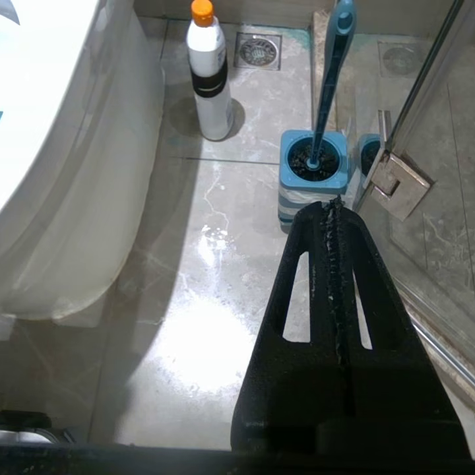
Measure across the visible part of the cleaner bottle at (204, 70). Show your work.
Actual size ≈ 6.0 cm
Edges: (191, 72), (227, 67)
Apparent size = √((227 - 191)² + (72 - 67)²) = 36 px
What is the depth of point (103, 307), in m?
0.704
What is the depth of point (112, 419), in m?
0.645
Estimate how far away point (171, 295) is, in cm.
71.8
